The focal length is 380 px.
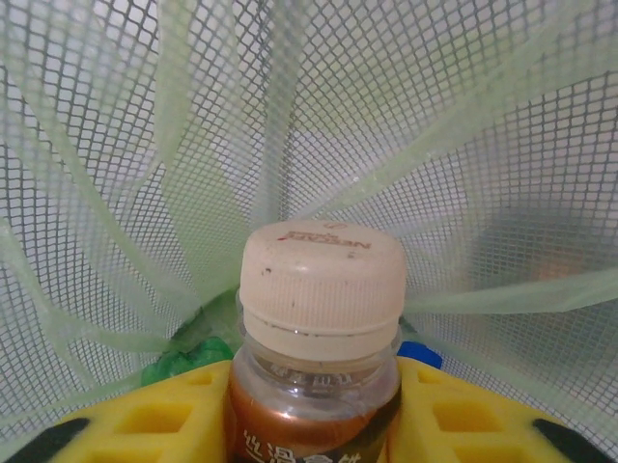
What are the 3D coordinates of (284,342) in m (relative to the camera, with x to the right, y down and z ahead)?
(-0.004, 0.018, 0.064)

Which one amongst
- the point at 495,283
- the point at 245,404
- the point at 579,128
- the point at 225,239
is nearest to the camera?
the point at 245,404

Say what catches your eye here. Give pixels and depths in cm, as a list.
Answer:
- brown-labelled bottle [319, 289]: 6.2 cm

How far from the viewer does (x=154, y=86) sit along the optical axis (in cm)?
9.5

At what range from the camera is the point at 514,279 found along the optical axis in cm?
15.6

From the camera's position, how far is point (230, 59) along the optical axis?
98 millimetres

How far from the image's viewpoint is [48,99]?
83 millimetres

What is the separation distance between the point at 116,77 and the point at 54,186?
34 mm

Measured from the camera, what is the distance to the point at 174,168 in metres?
0.122

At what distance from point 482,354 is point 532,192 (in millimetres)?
127

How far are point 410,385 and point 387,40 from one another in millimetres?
83

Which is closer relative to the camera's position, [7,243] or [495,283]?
[7,243]

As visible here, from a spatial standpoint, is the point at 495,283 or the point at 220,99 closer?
the point at 220,99

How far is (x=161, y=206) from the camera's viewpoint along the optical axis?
13.4 cm

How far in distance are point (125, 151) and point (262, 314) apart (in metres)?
0.070

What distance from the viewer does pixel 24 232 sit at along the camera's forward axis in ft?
0.323

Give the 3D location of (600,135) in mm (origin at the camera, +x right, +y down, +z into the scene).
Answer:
(72, -25, 93)

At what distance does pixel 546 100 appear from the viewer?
0.096 meters
